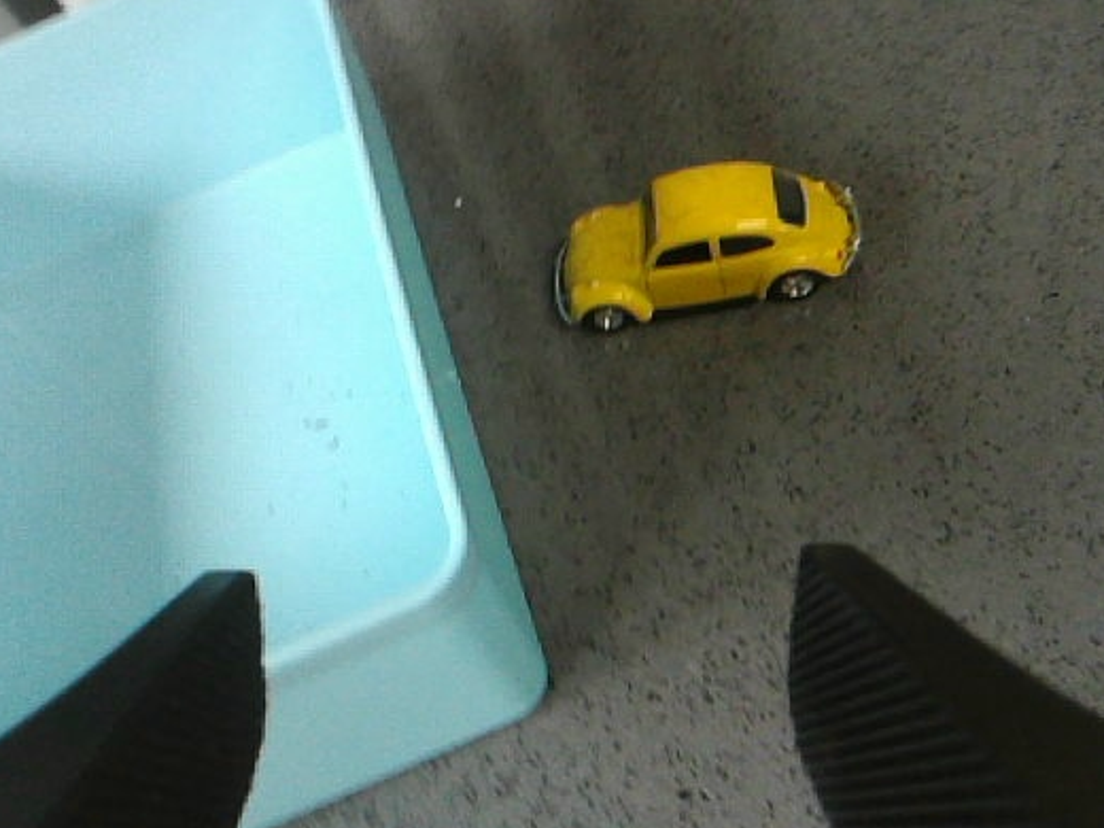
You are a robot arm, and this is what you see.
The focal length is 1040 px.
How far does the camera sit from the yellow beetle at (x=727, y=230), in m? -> 0.364
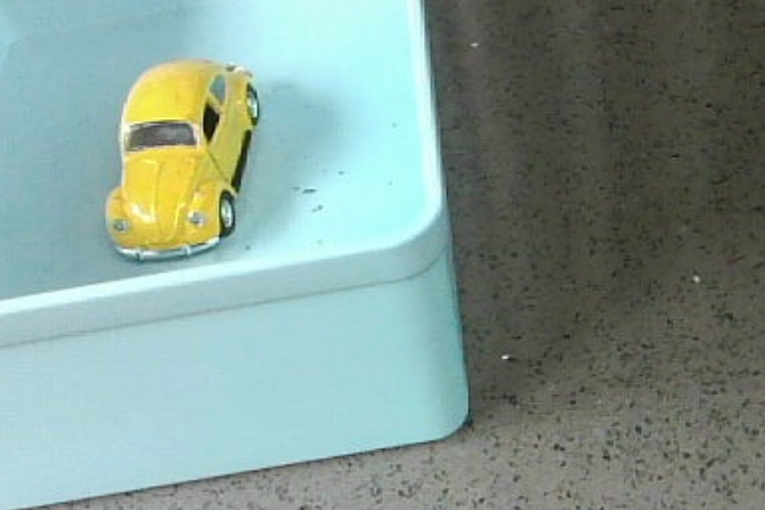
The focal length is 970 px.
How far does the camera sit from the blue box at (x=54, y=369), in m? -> 0.268
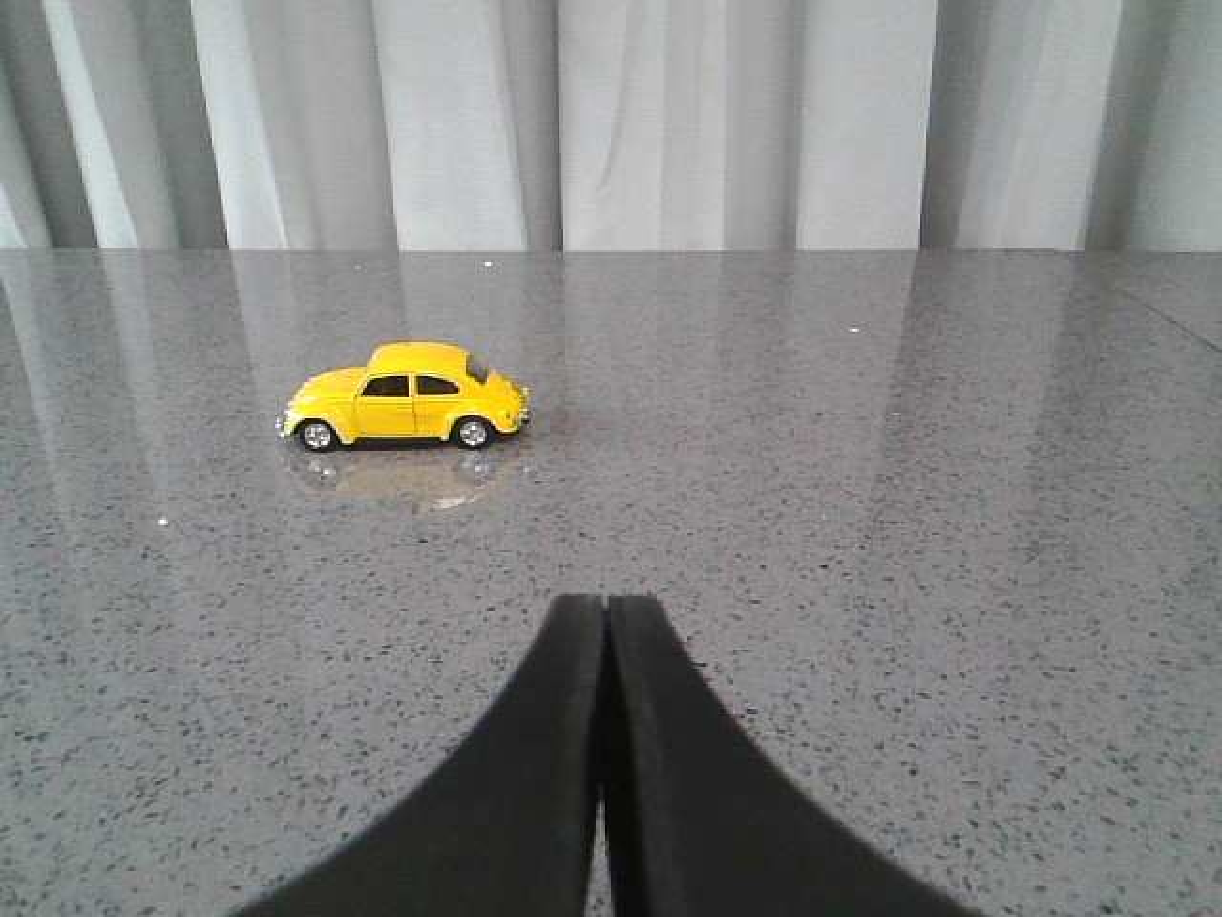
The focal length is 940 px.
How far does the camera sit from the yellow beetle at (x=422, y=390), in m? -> 0.415
